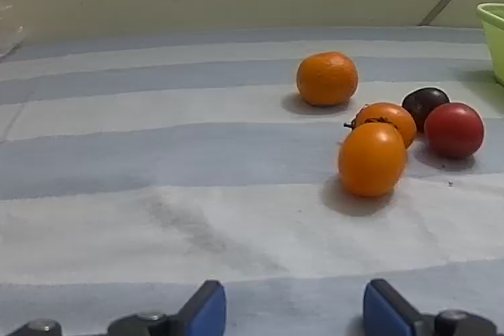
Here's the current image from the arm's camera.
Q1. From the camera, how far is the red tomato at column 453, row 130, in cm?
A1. It's 24.4 cm away.

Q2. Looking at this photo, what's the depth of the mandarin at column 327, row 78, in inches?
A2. I'd say 11.5 in.

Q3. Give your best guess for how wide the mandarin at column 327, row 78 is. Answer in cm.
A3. I'd put it at 3.8 cm.

